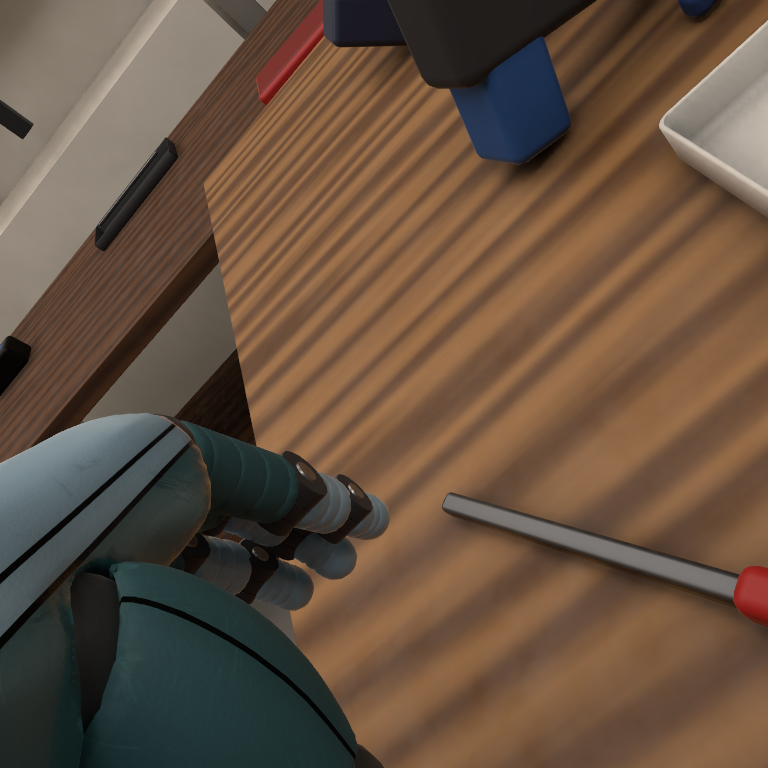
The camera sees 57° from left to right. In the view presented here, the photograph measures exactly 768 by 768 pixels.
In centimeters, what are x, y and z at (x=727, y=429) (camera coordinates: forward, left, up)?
(28.9, -14.1, -1.9)

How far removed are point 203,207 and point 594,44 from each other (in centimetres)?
86.0

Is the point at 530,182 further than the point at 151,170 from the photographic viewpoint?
No

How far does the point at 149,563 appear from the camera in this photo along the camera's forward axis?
83 mm

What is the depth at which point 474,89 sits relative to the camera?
0.441 m

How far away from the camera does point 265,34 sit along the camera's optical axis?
5.135 ft

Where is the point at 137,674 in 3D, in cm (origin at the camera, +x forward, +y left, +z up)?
(7.1, 2.5, -2.9)

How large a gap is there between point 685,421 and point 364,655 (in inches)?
7.78

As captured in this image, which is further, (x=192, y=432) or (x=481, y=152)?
(x=481, y=152)

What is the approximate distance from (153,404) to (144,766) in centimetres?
271.1

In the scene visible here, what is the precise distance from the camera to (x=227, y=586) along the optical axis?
0.169 m

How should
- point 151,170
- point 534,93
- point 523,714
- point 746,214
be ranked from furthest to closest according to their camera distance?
point 151,170 → point 534,93 → point 746,214 → point 523,714

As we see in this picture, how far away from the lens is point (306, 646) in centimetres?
40.1

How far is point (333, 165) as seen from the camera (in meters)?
0.734

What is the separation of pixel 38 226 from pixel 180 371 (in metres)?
0.685

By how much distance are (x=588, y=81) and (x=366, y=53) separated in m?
0.429

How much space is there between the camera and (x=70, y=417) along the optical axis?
4.035ft

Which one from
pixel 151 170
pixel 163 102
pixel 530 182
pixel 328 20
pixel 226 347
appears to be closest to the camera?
pixel 530 182

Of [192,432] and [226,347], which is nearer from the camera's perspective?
[192,432]

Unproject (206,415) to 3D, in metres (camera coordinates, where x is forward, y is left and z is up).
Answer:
(1.988, 0.500, -0.089)

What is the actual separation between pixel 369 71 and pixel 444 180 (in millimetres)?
317

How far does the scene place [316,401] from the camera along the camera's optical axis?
52.5cm

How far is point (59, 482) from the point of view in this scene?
0.279ft
